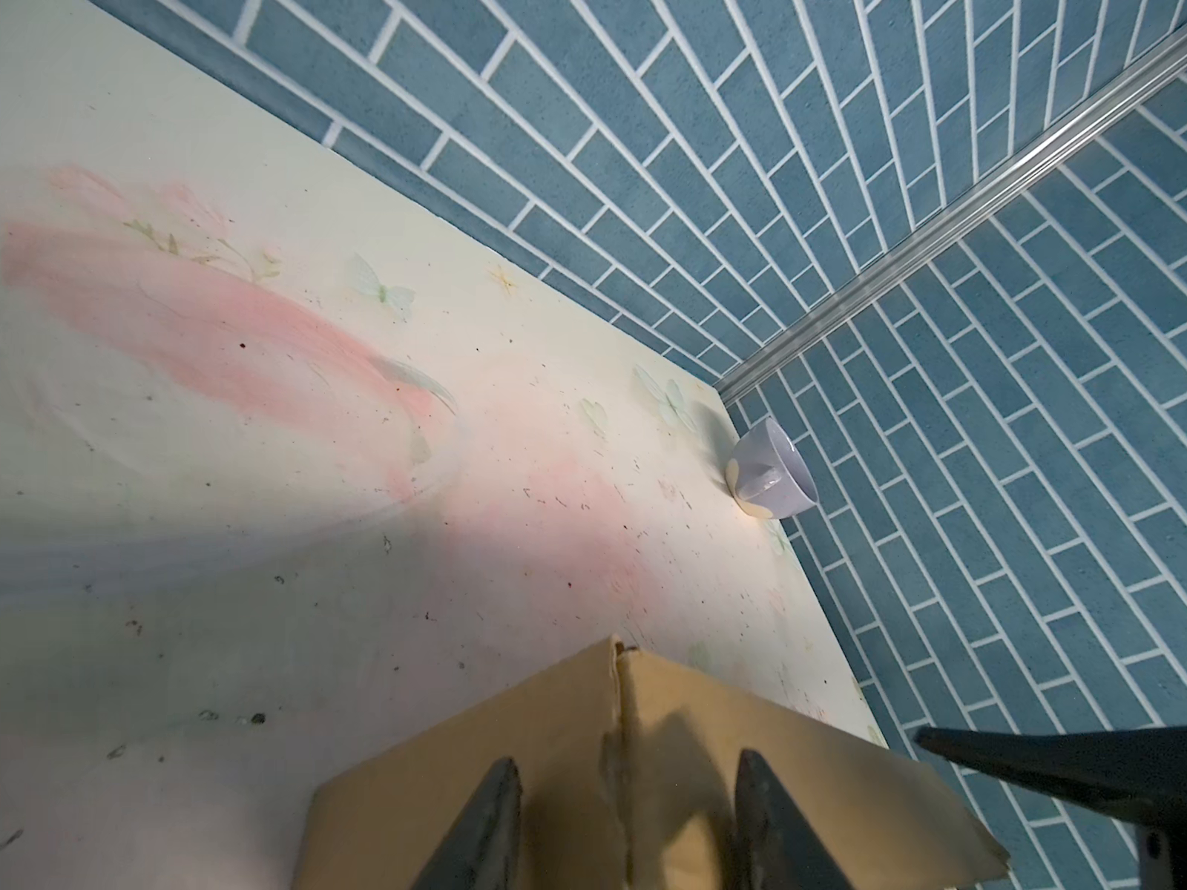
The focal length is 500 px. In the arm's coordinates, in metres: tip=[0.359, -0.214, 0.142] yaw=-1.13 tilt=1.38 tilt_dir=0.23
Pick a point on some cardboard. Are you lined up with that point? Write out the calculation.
Cardboard: pixel (624, 733)
Spot straight below the gripper: (617, 776)
Offset right in the picture ≈ -0.005 m
Offset up in the picture ≈ 0.004 m
Picture right, in the arm's axes = (cos(yaw), sin(yaw)) = (cos(-1.13), sin(-1.13)) = (0.427, -0.904)
Picture up, in the arm's axes = (-sin(yaw), cos(yaw)) = (0.904, 0.427)
Move = offset right × picture right + offset up × picture up = -0.005 × (0.427, -0.904) + 0.004 × (0.904, 0.427) = (0.001, 0.006) m
Goal = tip + move = (0.359, -0.214) + (0.001, 0.006) = (0.360, -0.208) m
Length of the move = √(0.001² + 0.006²) = 0.006 m
Lined up (within 0.02 m)? 0.006 < 0.02, so yes
